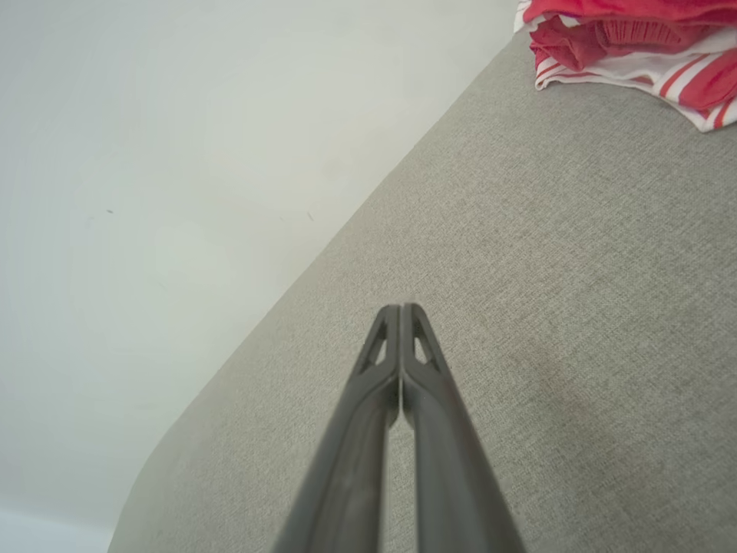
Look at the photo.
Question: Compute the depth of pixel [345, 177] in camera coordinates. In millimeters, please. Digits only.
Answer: 642

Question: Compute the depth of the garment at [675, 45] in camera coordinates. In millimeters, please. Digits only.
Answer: 169

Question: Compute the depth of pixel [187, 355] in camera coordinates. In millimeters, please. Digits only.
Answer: 802

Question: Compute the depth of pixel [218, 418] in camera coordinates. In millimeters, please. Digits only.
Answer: 430

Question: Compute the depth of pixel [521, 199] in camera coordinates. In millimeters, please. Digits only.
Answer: 219

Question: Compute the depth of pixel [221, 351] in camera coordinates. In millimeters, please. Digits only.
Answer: 803

